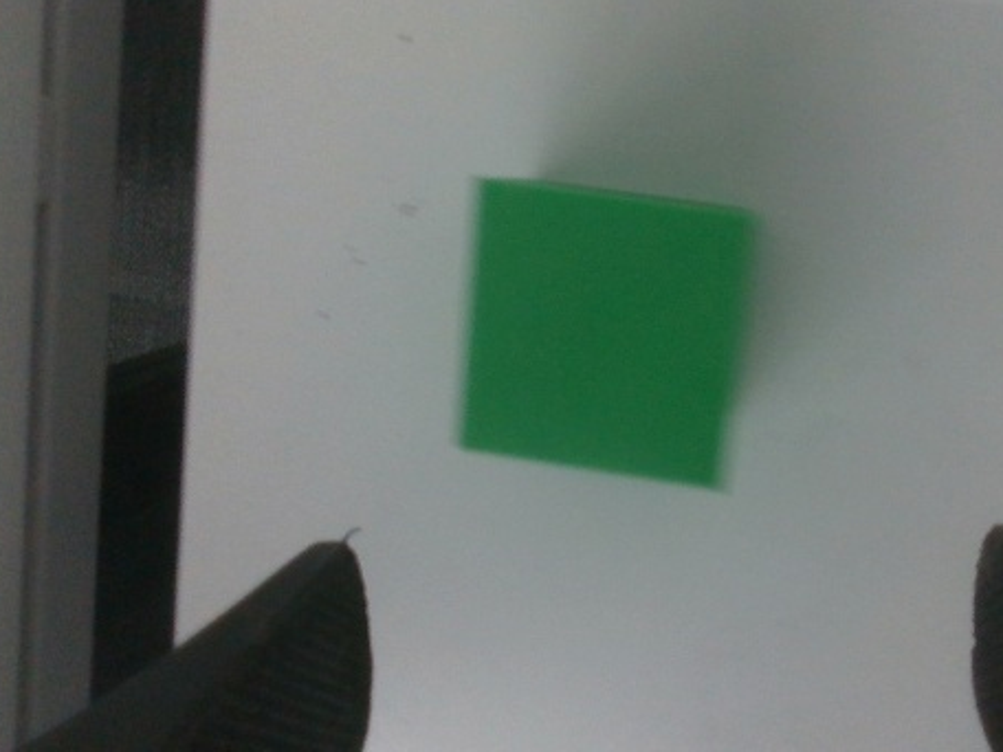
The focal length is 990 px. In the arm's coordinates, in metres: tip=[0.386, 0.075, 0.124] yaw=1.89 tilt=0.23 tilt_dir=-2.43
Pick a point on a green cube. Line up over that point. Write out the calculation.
Green cube: pixel (608, 328)
Going straight down, the gripper lands at: (697, 448)
Error right in the picture ~ -0.016 m
Error up in the picture ~ 0.023 m
Picture right, in the arm's axes = (cos(yaw), sin(yaw)) = (cos(1.89), sin(1.89)) = (-0.314, 0.949)
Picture up, in the arm's axes = (-sin(yaw), cos(yaw)) = (-0.949, -0.314)
Move = error right * picture right + error up * picture up = -0.016 * (-0.314, 0.949) + 0.023 * (-0.949, -0.314) = (-0.017, -0.022) m
Target = tip + move = (0.386, 0.075) + (-0.017, -0.022) = (0.369, 0.053) m
Length of the move = sqrt((-0.017)**2 + (-0.022)**2) = 0.028 m
Lined up already (within 0.02 m)? 0.028 >= 0.02, so no
